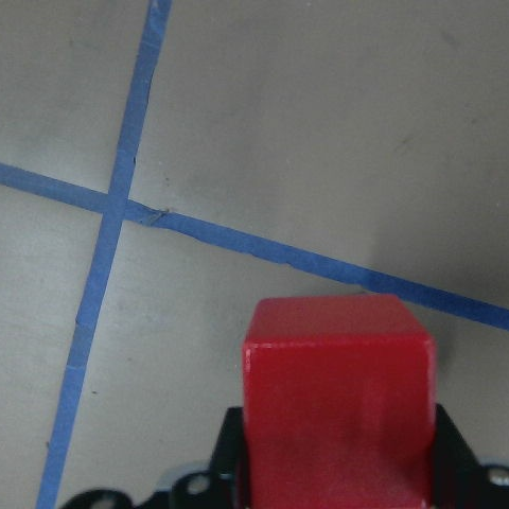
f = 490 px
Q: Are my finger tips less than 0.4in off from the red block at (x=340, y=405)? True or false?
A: false
